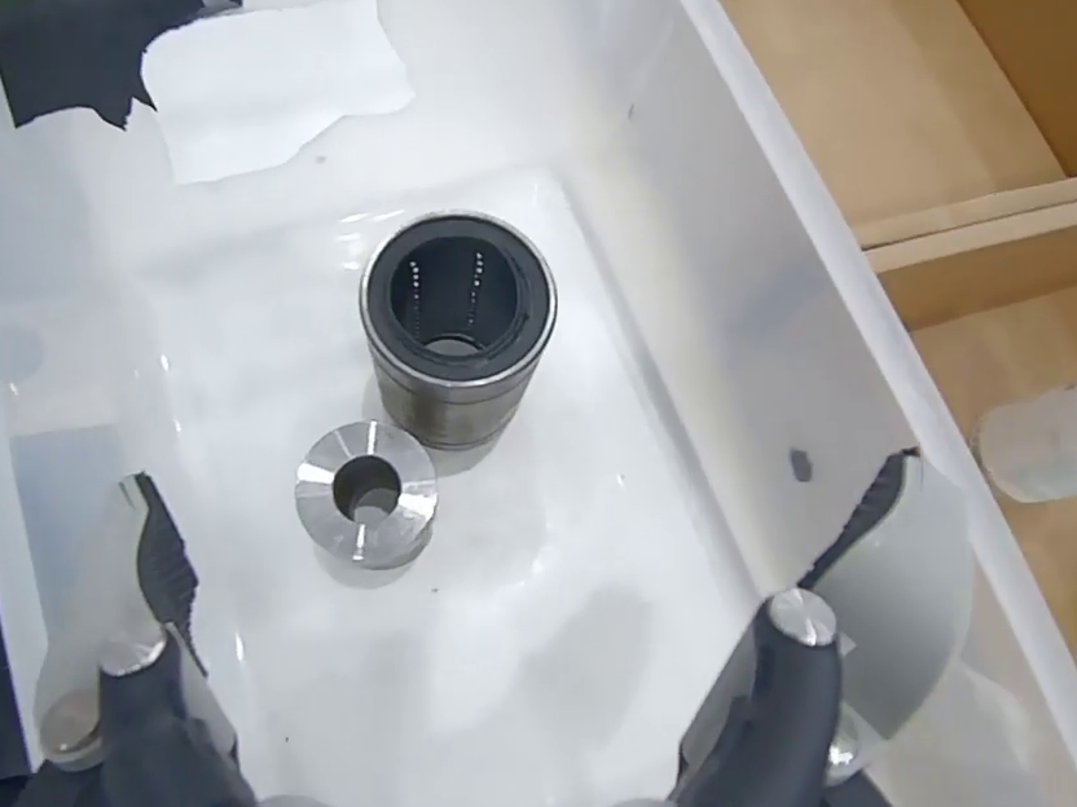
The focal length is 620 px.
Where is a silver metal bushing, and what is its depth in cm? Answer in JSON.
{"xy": [456, 294], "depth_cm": 19.7}
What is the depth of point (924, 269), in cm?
18.2
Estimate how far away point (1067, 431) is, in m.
0.19
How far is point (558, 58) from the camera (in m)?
0.20
